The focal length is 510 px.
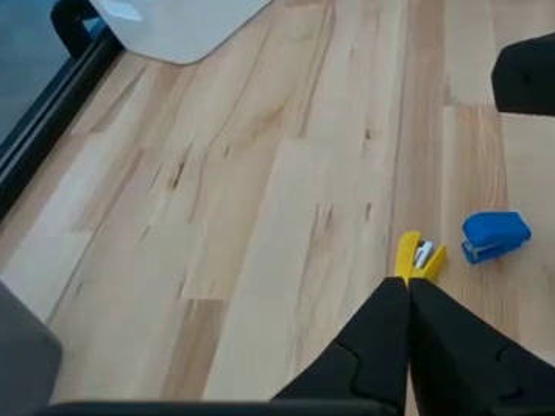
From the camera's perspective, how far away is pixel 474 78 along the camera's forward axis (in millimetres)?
401

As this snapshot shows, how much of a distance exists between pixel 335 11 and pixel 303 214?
27.4 centimetres

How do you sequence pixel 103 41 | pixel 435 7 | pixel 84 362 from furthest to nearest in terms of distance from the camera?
pixel 103 41 > pixel 435 7 > pixel 84 362

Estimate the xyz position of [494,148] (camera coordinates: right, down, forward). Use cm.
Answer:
(15.7, -4.3, 34.7)

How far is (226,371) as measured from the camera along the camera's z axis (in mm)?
302

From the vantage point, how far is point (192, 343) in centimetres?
32.2

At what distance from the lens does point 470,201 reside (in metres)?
0.324

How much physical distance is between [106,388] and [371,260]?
0.177 m

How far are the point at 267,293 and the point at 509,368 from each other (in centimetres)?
27.1

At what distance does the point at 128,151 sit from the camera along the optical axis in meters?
0.472

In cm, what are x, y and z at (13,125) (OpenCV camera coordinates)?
(-108.3, -34.4, 230.4)

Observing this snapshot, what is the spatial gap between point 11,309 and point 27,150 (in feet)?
0.740

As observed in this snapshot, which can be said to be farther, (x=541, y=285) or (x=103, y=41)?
(x=103, y=41)

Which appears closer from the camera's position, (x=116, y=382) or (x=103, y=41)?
(x=116, y=382)

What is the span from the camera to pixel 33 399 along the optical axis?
0.313m

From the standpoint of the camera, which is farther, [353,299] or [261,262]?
[261,262]

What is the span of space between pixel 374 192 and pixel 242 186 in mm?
105

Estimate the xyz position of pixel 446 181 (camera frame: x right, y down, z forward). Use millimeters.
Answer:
(118, -19, 341)

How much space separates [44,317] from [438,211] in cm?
27.8

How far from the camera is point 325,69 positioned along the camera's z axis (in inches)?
18.46

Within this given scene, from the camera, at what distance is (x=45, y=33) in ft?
9.292

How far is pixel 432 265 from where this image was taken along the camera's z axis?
28.9 cm

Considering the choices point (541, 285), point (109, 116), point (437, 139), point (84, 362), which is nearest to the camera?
point (541, 285)
